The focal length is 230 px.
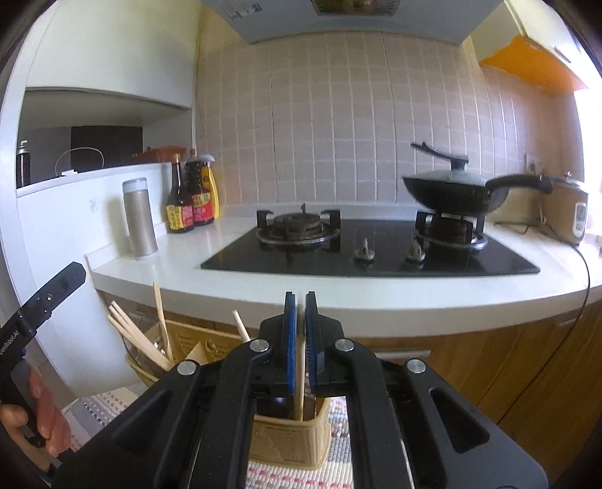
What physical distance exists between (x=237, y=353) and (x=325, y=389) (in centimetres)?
3.3

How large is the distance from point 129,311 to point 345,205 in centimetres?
76.7

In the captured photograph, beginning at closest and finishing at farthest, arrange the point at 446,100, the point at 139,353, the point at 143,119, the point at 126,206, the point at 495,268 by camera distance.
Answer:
the point at 139,353 < the point at 495,268 < the point at 126,206 < the point at 446,100 < the point at 143,119

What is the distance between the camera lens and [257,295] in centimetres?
33.5

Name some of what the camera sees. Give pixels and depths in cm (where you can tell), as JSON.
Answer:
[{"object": "chopstick", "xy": [300, 391]}, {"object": "striped mat", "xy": [297, 476]}, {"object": "yellow basket", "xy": [290, 440], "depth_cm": 12.6}]

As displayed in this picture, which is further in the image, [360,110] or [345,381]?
[360,110]

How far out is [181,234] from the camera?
717 millimetres

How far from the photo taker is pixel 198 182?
2.517 feet

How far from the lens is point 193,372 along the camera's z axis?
63 mm

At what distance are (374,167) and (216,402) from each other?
0.851m

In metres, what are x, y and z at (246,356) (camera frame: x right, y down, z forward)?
(-0.019, 0.039, 0.073)

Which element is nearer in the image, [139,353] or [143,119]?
[139,353]

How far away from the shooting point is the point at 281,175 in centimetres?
85.8

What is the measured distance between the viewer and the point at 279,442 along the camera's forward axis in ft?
0.433

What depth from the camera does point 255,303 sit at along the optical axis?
31.9 centimetres

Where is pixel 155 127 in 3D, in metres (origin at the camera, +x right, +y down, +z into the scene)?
(-0.704, -0.564, 0.850)

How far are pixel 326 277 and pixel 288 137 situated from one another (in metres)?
0.630

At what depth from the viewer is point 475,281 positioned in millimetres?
314
